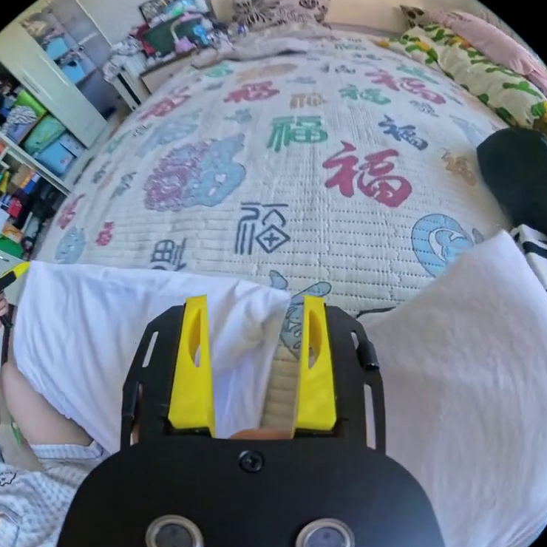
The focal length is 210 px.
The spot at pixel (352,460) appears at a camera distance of 3.9cm.
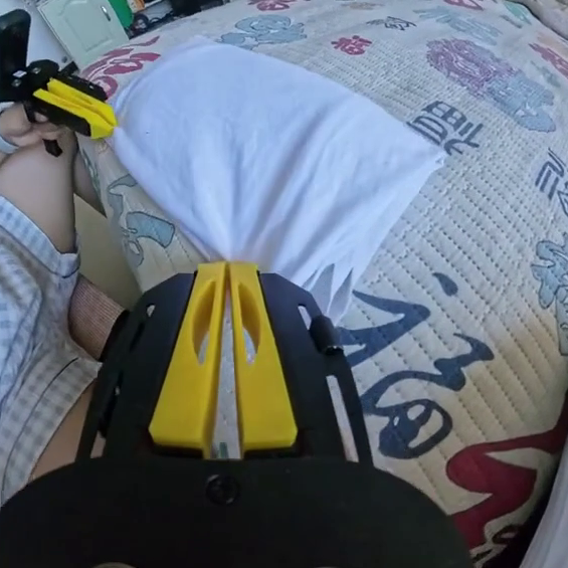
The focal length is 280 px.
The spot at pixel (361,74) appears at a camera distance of 24.7cm.
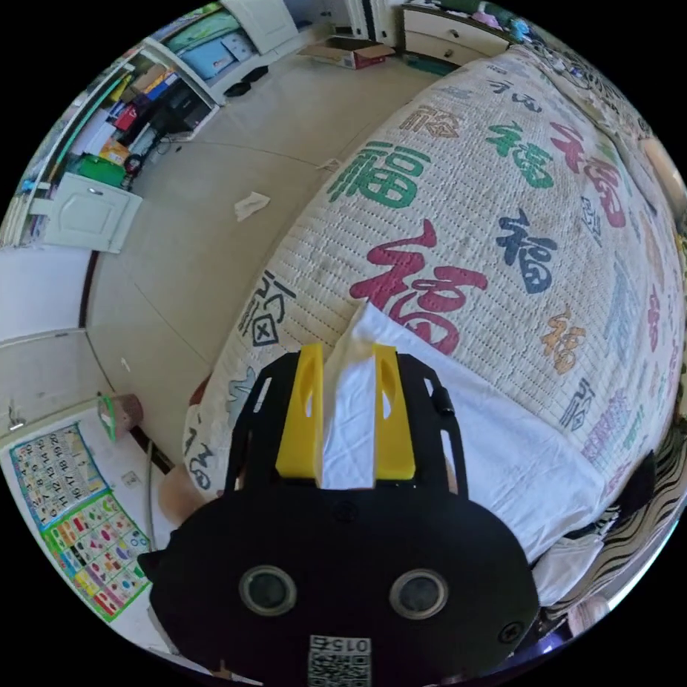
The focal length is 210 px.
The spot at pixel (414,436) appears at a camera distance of 6.6cm.
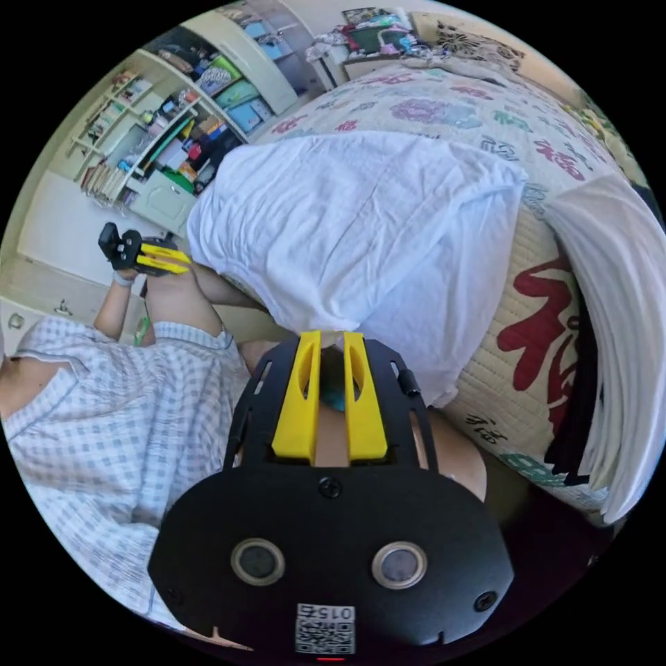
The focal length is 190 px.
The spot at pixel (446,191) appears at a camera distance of 15.7cm.
